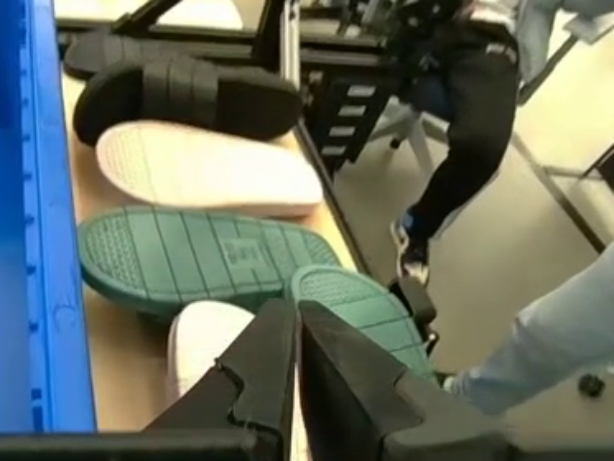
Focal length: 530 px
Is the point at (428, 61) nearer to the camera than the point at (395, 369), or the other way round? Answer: The point at (395, 369).
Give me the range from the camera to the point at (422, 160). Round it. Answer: 213 centimeters.
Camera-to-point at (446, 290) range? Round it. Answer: 182 centimeters.
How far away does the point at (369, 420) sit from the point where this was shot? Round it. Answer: 6 centimeters.
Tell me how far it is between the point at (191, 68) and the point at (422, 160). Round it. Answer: 167 centimeters.
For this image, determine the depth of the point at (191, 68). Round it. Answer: 56 centimeters.
